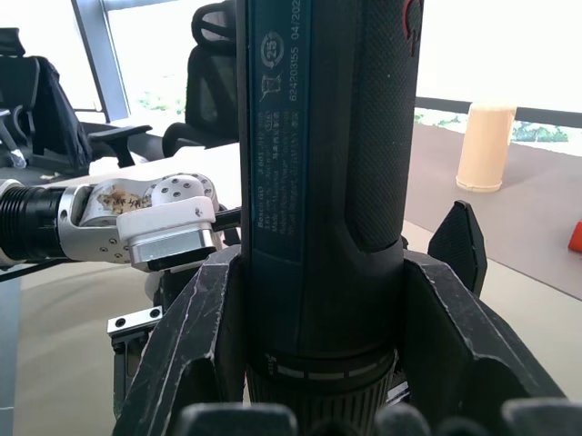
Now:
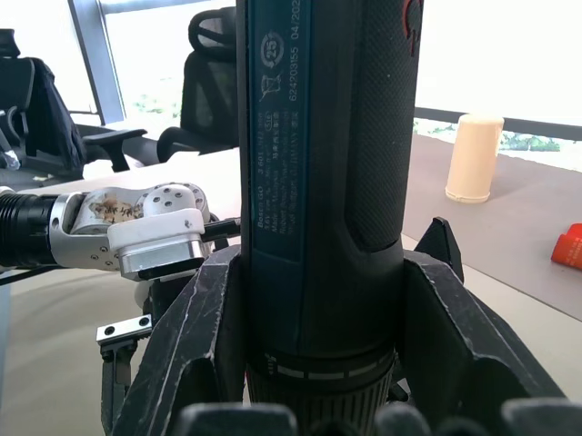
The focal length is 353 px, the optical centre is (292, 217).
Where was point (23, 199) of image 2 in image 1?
[30, 192]
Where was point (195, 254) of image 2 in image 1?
[207, 243]
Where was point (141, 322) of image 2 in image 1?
[152, 314]
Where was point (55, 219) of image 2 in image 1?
[64, 211]
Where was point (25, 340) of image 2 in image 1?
[36, 334]
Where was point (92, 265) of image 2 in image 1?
[101, 258]
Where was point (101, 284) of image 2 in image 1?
[110, 278]
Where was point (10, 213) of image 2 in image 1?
[18, 206]
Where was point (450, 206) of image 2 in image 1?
[462, 195]
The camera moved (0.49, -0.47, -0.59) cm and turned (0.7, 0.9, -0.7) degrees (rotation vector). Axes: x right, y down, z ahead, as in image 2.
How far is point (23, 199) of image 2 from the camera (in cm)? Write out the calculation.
In image 1: (30, 192)
Lens distortion: too large to triangulate
Depth by eye ≈ 26.7 cm
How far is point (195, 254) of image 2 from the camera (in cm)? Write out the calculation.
In image 1: (207, 243)
Lens distortion: small
With the camera's turn undone = (207, 243) rotated by (-0.7, -0.9, 0.7) degrees = (201, 246)
Parallax in y = 246 − 254 = -8 px, too small to triangulate
Depth by eye ≈ 17.7 cm
